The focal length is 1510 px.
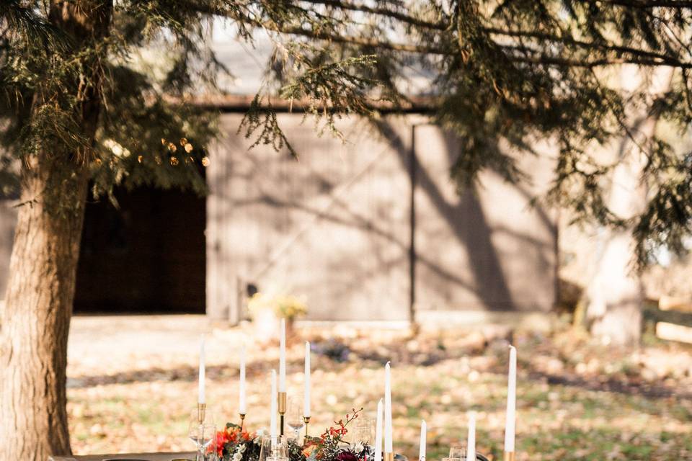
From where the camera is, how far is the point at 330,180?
2189 cm

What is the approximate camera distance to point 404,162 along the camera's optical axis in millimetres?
21906

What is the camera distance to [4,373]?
28.3 feet

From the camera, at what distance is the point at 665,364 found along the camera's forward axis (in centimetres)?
1852

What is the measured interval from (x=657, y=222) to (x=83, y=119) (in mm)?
3439

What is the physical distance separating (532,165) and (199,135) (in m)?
11.6

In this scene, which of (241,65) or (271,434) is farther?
(241,65)

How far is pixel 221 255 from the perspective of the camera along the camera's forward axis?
71.7 feet

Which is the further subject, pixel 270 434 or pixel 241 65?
pixel 241 65

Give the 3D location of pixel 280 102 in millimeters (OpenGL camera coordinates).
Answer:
(-907, 1759, -20719)

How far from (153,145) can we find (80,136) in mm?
3557

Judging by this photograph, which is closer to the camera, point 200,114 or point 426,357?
point 200,114

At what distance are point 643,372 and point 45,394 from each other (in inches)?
422

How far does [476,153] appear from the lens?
459 inches

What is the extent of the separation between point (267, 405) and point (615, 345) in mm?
8059

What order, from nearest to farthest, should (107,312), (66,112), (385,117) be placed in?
(66,112), (385,117), (107,312)

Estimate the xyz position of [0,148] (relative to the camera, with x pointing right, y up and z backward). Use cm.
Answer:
(-267, 64, -1165)

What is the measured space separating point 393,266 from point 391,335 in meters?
1.21

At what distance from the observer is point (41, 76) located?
689cm

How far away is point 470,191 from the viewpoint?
22.0 m

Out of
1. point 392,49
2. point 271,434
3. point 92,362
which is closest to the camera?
point 271,434

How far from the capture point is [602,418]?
13.9 m

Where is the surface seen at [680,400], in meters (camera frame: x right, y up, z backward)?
(3.47, -1.76, -15.66)
